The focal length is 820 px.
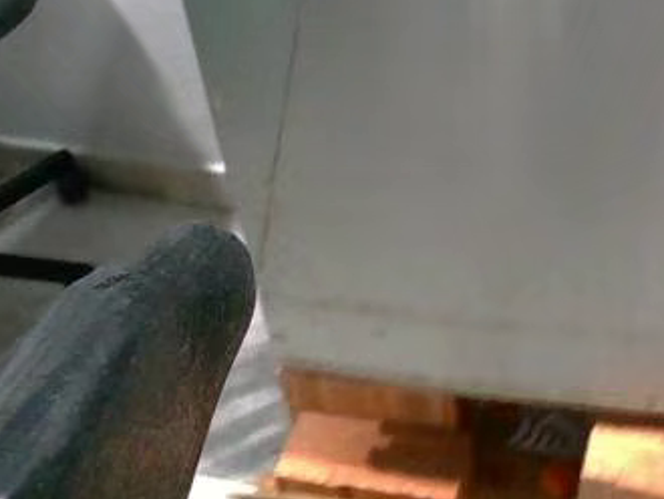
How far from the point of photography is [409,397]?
0.914 m

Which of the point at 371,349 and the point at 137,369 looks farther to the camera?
the point at 371,349

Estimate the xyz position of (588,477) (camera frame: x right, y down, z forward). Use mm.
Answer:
(232, 207, 723)

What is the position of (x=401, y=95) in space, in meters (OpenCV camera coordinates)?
(0.052, -0.114, 0.597)

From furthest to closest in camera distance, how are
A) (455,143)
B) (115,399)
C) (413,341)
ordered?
(413,341) > (455,143) > (115,399)

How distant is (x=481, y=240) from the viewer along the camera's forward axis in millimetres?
660

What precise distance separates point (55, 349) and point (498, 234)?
600mm

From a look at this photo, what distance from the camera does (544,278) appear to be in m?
0.667

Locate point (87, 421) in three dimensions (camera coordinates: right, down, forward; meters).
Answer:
(-0.019, 0.013, 0.067)

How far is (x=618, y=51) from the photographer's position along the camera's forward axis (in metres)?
0.526

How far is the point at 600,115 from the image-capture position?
22.01 inches

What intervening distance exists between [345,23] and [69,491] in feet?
1.778

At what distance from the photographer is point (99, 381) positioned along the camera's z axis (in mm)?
69

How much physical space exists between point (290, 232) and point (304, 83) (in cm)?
15.1

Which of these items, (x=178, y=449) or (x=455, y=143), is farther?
(x=455, y=143)

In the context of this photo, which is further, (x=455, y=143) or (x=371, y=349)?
(x=371, y=349)

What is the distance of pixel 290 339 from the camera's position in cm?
81.1

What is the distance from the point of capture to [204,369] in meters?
0.090

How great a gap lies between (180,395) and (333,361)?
0.733 metres

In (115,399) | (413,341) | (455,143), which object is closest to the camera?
(115,399)

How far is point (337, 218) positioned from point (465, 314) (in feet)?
0.473

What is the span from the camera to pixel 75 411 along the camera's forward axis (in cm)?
6.7
